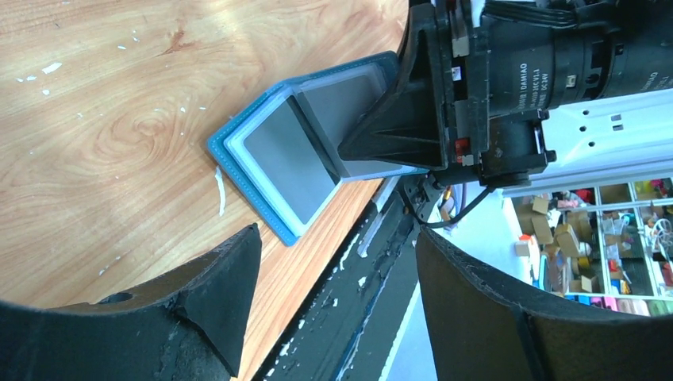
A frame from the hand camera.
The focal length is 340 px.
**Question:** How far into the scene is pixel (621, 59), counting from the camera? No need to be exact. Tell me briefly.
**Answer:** About 16 centimeters.

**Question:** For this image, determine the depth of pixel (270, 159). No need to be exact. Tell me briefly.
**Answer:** The camera is 24 centimeters from pixel (270, 159).

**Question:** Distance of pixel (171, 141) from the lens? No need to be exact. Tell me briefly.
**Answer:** The camera is 21 centimeters from pixel (171, 141).

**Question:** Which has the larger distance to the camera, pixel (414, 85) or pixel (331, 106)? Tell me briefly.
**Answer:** Pixel (331, 106).

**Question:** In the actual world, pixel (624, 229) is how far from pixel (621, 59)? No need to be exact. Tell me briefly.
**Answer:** I'd say 486 centimeters.

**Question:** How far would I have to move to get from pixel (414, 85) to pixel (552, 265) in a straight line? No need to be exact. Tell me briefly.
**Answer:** It's about 463 centimeters.

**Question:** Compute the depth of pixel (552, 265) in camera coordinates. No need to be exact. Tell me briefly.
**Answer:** Estimated at 402 centimeters.

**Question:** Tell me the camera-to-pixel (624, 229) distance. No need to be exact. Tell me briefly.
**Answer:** Roughly 388 centimeters.

